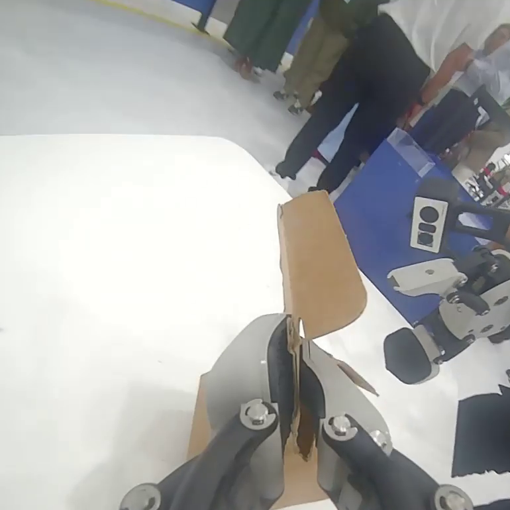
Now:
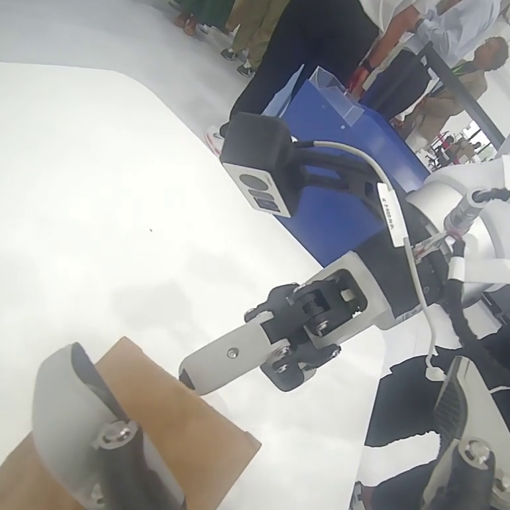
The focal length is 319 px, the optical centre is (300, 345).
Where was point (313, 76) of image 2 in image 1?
[391, 136]
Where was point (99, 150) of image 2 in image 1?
[219, 214]
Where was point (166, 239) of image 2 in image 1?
[277, 293]
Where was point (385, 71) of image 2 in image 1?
[433, 108]
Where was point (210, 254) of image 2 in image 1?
hidden
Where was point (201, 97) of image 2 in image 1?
[257, 137]
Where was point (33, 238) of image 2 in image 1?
[184, 298]
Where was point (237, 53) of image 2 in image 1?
[288, 94]
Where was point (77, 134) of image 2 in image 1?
[201, 200]
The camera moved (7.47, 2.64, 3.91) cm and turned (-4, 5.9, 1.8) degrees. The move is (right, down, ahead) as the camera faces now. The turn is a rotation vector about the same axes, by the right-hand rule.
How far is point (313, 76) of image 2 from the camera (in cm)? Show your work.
In image 1: (391, 136)
Lens distortion: too large to triangulate
Depth ≈ 52.6 cm
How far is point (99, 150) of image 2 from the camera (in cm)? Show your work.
In image 1: (219, 214)
Lens distortion: too large to triangulate
Depth ≈ 34.2 cm
